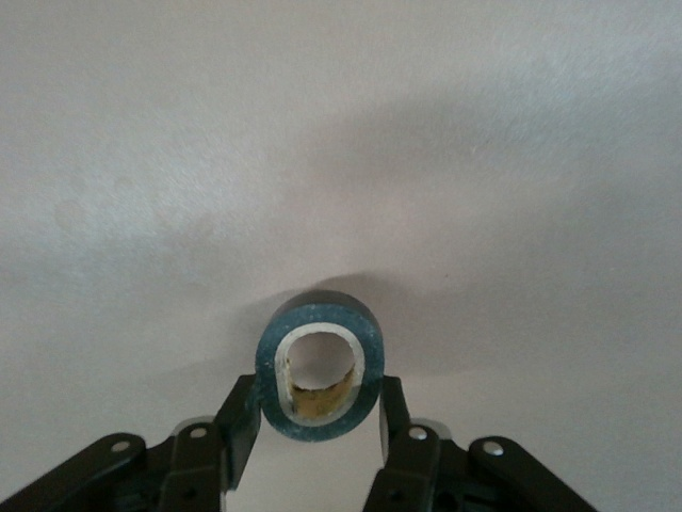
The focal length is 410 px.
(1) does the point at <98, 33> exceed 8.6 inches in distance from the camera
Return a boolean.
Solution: False
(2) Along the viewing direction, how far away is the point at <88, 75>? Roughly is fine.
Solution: 6 inches.
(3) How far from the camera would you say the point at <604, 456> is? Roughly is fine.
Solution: 8 inches.
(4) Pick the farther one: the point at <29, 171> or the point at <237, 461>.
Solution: The point at <29, 171>.
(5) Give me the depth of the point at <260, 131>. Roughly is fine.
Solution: 7 inches.
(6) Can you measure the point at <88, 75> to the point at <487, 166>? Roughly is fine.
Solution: 6 inches.
